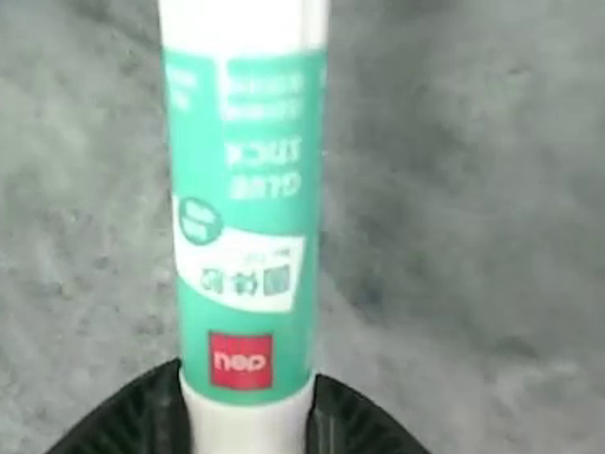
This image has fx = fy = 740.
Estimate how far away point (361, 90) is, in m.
0.149
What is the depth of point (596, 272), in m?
0.163
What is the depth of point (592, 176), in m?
0.155
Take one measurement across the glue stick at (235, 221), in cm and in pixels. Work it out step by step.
Physical span: about 2.1 cm
Edge pixels: (173, 221), (319, 221)
Apparent span = 319 - 173 = 146 px
